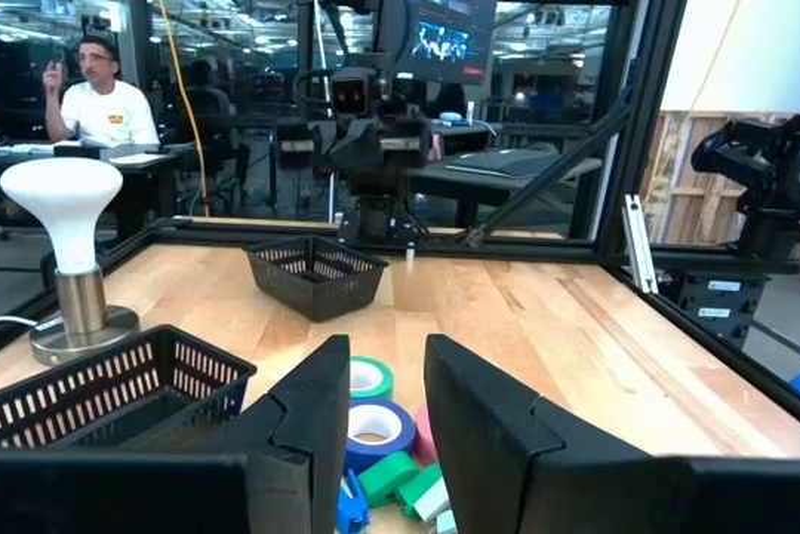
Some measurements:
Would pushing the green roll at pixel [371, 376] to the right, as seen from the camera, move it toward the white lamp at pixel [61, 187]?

no

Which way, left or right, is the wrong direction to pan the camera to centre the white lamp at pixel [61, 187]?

right

